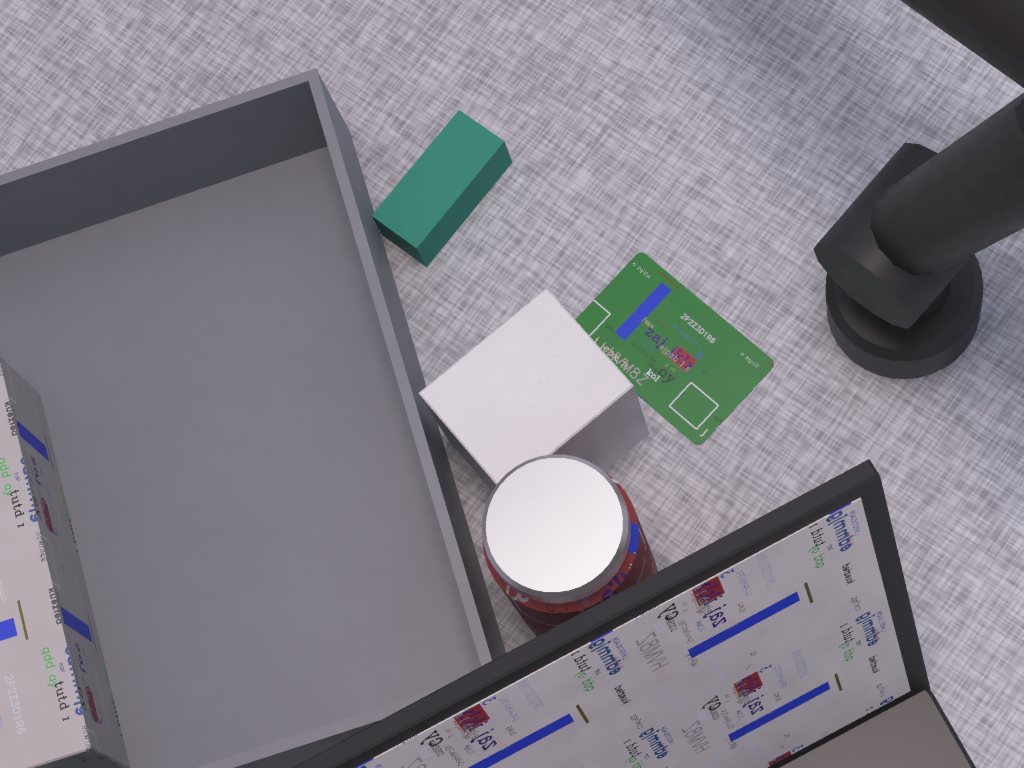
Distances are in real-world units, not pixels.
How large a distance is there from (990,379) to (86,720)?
43.3 cm

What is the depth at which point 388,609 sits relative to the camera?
1073mm

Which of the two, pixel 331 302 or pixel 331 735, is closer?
pixel 331 735

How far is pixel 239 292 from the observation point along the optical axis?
1.130 metres

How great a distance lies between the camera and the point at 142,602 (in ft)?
3.580

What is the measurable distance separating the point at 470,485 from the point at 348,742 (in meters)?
0.271

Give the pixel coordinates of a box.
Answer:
(536, 396)

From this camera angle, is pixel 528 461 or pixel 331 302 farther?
pixel 331 302

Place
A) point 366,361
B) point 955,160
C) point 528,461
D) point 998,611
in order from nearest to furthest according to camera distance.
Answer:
point 955,160 → point 528,461 → point 998,611 → point 366,361

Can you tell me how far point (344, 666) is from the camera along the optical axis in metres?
1.068

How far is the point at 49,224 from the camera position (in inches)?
44.76

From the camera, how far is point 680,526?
3.502 feet

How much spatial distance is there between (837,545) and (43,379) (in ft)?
1.457

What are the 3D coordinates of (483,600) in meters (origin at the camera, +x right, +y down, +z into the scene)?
(-0.013, 0.096, 1.036)

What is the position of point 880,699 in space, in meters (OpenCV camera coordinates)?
(0.158, 0.136, 1.003)

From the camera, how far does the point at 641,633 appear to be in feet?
2.786

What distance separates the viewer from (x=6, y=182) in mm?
1085

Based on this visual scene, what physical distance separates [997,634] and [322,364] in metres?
0.337

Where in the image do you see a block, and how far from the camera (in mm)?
(442, 188), 1105 mm
